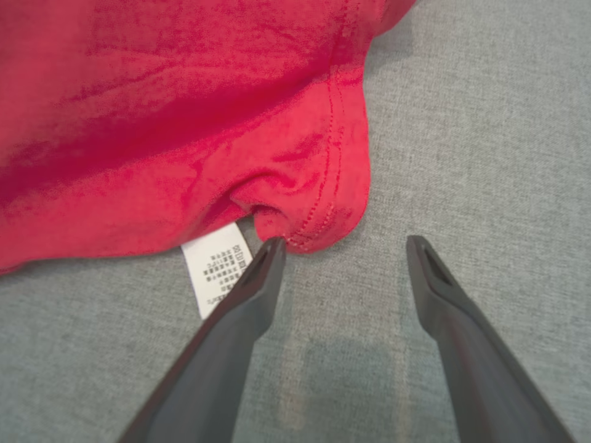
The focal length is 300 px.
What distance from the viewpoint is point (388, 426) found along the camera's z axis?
0.105 meters

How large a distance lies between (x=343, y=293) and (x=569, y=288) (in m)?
0.091

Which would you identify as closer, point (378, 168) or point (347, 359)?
point (347, 359)

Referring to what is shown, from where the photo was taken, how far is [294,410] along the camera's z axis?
110 mm

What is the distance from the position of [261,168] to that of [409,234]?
65mm

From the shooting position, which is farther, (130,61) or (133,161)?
(133,161)

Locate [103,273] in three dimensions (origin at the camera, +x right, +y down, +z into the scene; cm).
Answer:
(-7.9, 2.1, 13.4)

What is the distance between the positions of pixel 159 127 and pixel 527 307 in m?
0.161

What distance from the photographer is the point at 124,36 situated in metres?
0.107

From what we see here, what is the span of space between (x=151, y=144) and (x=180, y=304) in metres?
0.066

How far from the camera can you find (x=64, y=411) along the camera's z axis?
12.4 centimetres

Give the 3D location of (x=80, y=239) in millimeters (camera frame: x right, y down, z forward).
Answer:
(-82, 7, 125)

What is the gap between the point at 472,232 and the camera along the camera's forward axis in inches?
4.70

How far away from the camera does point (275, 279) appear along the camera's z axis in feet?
0.316

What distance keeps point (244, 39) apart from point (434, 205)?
0.102 metres

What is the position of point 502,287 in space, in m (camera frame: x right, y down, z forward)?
(0.082, 0.026, 0.112)

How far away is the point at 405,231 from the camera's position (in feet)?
0.403

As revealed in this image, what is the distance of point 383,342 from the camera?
0.112m

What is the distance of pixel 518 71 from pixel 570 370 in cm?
14.4

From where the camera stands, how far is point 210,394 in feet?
0.207
